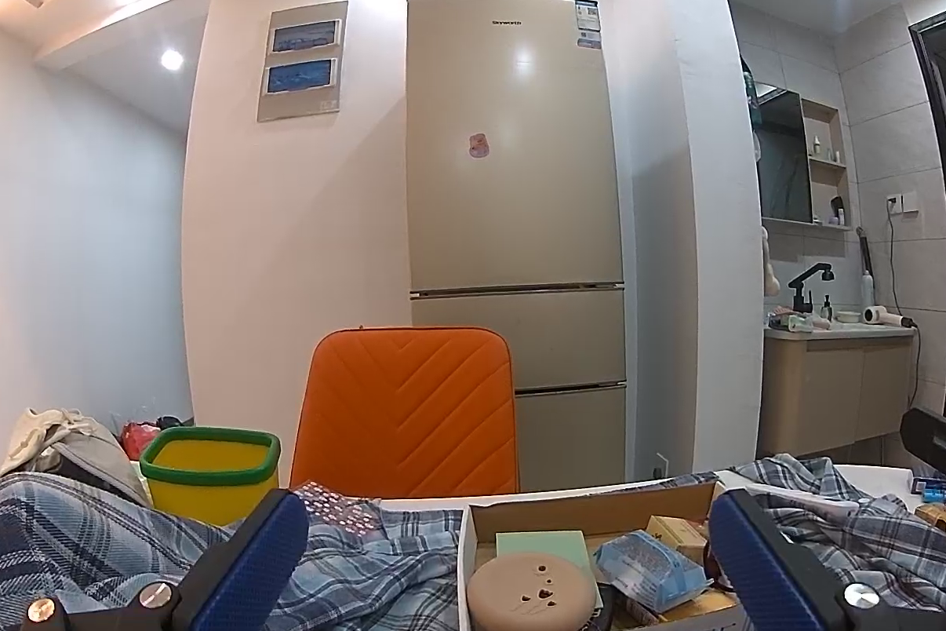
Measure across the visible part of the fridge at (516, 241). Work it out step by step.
True span ~ 51.3 cm
Endpoints: (409, 246), (619, 237)
Span in pixels = sqrt((619 - 409)**2 + (246 - 237)**2) = 210 px
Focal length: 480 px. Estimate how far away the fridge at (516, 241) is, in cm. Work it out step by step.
Depth = focal length * true span / span in pixels = 480 * 51.3 / 210 = 117.3 cm
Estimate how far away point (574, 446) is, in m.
1.206
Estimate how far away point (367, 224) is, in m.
1.575
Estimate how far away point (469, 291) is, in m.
1.129
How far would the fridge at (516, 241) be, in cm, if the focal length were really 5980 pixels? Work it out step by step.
Depth = focal length * true span / span in pixels = 5980 * 51.3 / 210 = 1460.8 cm
